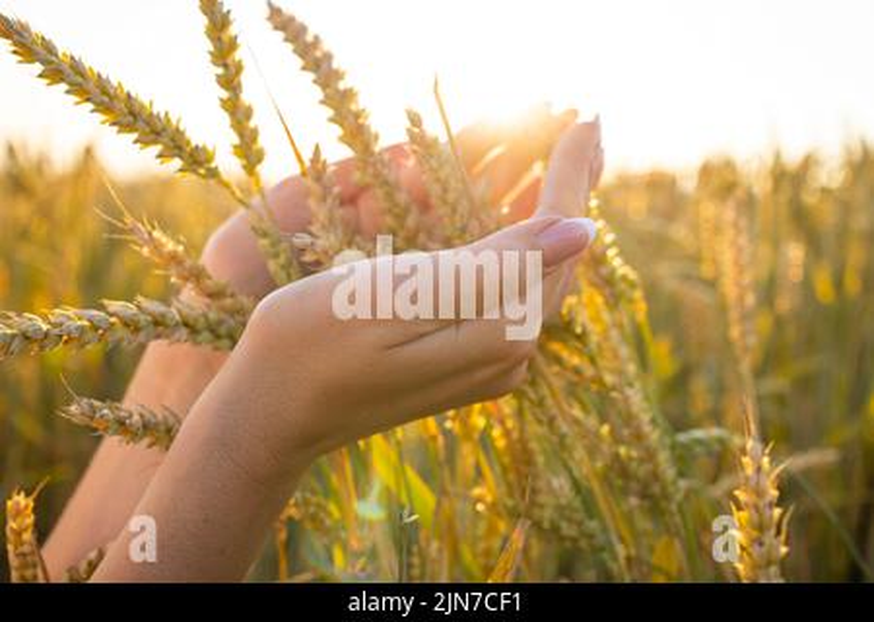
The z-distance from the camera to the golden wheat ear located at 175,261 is sixty-four centimetres.
